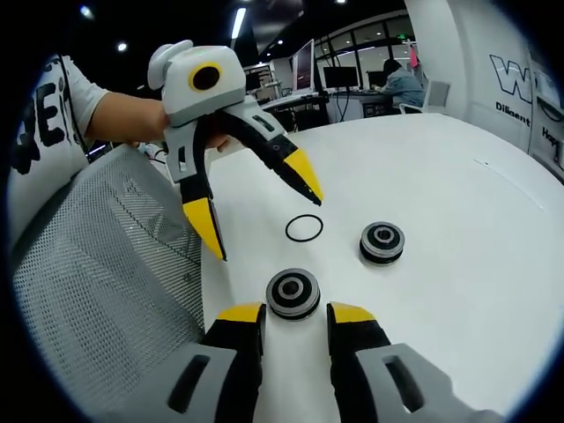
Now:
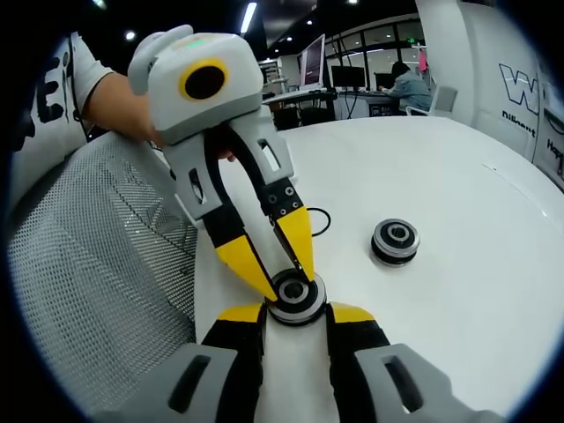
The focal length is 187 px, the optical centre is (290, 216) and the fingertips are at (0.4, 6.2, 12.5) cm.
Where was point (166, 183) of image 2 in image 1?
[167, 193]
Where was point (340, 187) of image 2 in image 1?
[331, 192]
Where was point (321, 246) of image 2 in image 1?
[314, 249]
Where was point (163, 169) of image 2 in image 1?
[163, 181]
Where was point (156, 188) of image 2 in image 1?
[157, 198]
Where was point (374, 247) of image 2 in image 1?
[362, 248]
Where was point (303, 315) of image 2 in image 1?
[299, 308]
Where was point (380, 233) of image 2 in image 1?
[367, 236]
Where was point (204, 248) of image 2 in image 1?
[205, 251]
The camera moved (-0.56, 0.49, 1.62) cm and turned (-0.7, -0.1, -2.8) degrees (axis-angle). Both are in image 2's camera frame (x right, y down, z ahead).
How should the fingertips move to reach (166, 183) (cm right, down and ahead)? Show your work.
In image 1: (167, 193)
Lens distortion: too large to triangulate
Estimated depth: about 23.1 cm
Right of the camera: about -18.5 cm
Down from the camera: about -4.9 cm
Offset = (right, down, depth) - fingertips = (-18.5, -4.9, 23.1) - (0.4, 6.2, 12.5) = (-18.9, -11.1, 10.6) cm
Between the fingers? no
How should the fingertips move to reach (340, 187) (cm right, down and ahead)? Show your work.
In image 1: (331, 192)
Lens distortion: small
Without the rotation = (331, 192) rotated by (0.7, 0.1, 2.8) degrees = (333, 192)
Shift in x = 333 - 340 = -7 px, too small to triangulate
Estimated depth: about 23.6 cm
Right of the camera: about 6.5 cm
Down from the camera: about -3.8 cm
Offset = (right, down, depth) - fingertips = (6.5, -3.8, 23.6) - (0.4, 6.2, 12.5) = (6.1, -10.0, 11.1) cm
Between the fingers? no
